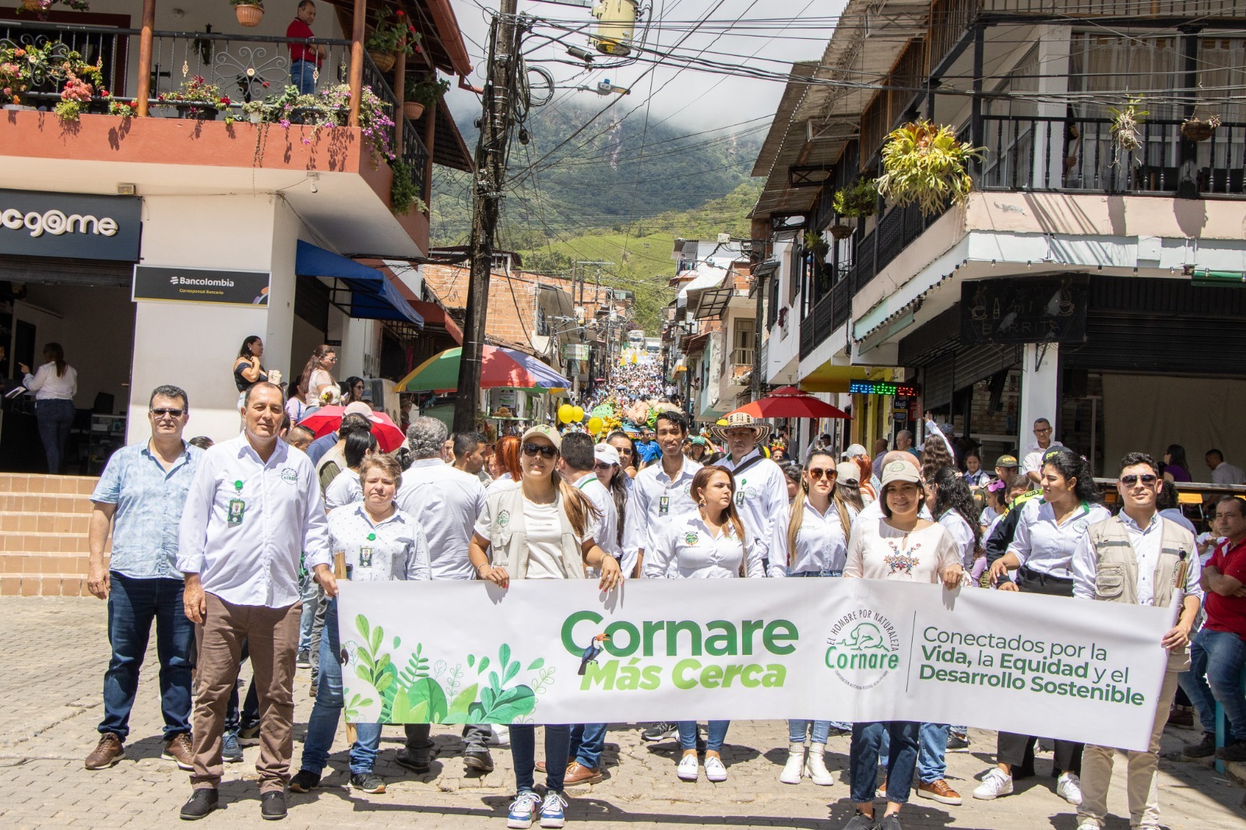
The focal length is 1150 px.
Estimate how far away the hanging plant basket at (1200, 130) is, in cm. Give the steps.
Opposite edges: (1180, 129), (1220, 124)
Physical size ≈ 40.9 cm
Size in the image = sqrt((1220 - 1180)^2 + (129 - 124)^2) = 40 px
Depth = focal length * physical size / size in the image = 1150 * 40.9 / 40 = 1175.9 cm
